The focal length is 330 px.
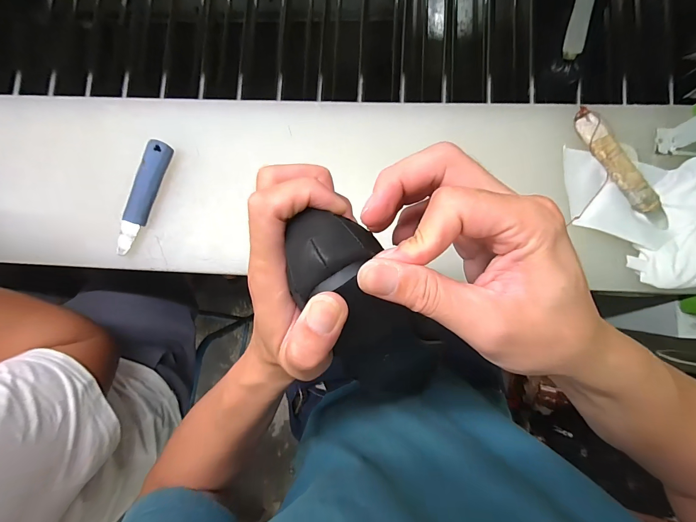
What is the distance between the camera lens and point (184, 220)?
455 millimetres

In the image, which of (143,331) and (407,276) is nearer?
(407,276)

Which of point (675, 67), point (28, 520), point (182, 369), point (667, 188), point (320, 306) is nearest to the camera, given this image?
point (320, 306)

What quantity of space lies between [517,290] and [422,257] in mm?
49

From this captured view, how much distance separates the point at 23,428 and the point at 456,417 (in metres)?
0.403

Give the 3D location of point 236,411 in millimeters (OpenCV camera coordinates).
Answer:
(-96, 131, 283)

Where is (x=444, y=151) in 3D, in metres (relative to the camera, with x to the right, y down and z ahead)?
(0.053, -0.060, 0.178)

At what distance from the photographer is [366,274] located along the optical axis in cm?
16.2

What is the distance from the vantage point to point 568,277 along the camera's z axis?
6.07 inches

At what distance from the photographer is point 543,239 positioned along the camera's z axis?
0.504ft

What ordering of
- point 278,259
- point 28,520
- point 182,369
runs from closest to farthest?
point 278,259, point 28,520, point 182,369

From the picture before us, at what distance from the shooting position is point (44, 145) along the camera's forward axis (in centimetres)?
49.5

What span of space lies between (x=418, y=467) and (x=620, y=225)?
0.365 meters

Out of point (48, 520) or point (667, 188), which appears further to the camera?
point (667, 188)

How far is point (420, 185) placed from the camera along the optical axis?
0.182 m

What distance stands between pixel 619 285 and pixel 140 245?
614 mm

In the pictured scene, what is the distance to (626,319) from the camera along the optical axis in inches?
18.64

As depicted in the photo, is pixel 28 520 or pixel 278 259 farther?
pixel 28 520

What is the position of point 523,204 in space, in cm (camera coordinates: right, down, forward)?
(8.2, -2.6, 15.3)

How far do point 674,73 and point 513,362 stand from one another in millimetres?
590

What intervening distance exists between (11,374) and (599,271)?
2.155 ft

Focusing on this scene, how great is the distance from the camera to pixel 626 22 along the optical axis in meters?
0.465

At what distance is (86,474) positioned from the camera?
32.8cm
